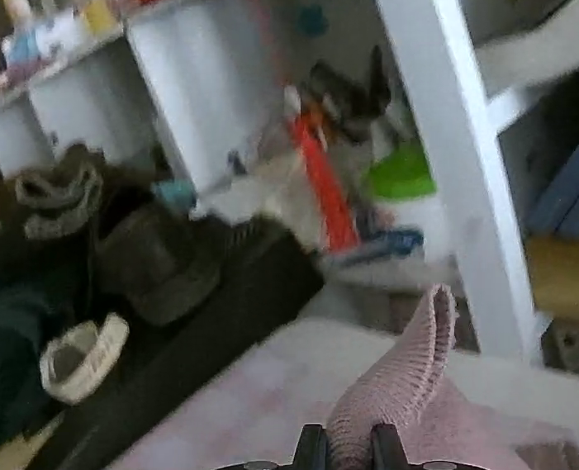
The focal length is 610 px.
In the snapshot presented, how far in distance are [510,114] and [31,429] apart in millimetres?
465

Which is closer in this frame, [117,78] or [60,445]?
[60,445]

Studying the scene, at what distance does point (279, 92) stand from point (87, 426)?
0.49 metres

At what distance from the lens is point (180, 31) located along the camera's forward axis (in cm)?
69.1

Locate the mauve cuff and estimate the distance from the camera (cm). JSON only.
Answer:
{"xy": [403, 369], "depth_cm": 14.1}

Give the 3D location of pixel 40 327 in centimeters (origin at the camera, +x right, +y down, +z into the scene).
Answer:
(-23.9, 8.4, 55.3)

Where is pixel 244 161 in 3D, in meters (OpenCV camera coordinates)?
(-0.054, -0.087, 0.728)

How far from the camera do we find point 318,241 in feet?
2.03

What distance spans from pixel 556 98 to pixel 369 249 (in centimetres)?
25.1

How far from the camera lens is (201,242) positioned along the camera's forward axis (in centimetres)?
57.6

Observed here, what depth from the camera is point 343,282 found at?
59.0cm

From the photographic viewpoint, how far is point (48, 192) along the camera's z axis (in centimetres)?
60.9

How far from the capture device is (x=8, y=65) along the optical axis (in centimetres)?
93.2

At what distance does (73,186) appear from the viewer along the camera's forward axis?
62.5 centimetres

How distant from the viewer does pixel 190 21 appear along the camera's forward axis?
0.70 m

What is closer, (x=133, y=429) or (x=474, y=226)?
(x=474, y=226)

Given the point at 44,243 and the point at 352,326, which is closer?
the point at 352,326

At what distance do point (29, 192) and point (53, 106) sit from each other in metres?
0.42
